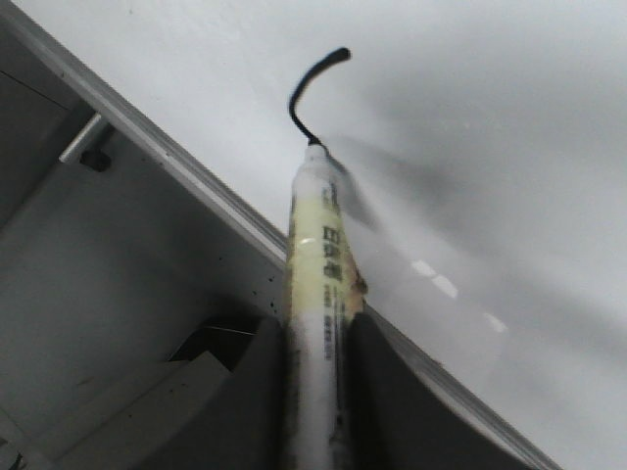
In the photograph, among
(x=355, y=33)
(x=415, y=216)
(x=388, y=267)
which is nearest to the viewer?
(x=355, y=33)

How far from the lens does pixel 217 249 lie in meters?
1.175

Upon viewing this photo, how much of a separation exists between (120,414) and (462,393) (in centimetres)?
61.4

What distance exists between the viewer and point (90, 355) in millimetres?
1195

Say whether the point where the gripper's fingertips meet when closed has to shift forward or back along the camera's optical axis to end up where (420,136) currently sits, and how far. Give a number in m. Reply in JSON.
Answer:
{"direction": "forward", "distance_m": 0.027}

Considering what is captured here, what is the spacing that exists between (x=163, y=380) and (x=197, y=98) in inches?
28.57

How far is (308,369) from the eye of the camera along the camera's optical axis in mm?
101

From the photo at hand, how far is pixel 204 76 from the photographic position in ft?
0.637

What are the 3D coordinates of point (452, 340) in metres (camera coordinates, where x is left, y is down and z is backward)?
(-0.051, 0.043, -0.181)

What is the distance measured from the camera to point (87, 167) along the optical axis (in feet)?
4.235

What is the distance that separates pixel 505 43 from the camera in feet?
0.379

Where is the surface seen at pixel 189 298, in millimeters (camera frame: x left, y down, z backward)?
(311, 178, -1169)

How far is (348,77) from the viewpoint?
5.91 inches

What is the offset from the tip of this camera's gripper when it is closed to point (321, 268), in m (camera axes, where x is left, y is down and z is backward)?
(0.000, -0.021, -0.005)

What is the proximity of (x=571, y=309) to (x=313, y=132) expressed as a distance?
0.329ft

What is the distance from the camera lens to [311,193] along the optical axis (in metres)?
0.144

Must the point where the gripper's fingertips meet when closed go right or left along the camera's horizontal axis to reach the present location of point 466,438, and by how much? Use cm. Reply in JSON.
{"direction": "right", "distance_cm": 2.0}

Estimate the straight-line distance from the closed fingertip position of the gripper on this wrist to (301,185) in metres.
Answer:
0.055

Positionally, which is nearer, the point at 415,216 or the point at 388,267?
the point at 415,216

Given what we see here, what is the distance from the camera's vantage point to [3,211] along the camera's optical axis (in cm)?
126.2

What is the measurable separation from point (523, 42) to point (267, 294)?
1049 mm

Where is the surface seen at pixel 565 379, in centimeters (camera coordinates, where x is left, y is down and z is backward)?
(-8.0, 5.0, -15.6)

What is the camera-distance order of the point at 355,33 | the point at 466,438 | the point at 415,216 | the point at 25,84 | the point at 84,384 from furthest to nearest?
the point at 84,384 → the point at 25,84 → the point at 415,216 → the point at 355,33 → the point at 466,438

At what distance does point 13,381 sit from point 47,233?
0.381 meters

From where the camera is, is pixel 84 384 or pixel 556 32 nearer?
pixel 556 32

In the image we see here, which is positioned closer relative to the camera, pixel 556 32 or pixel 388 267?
pixel 556 32

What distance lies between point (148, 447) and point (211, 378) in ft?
0.753
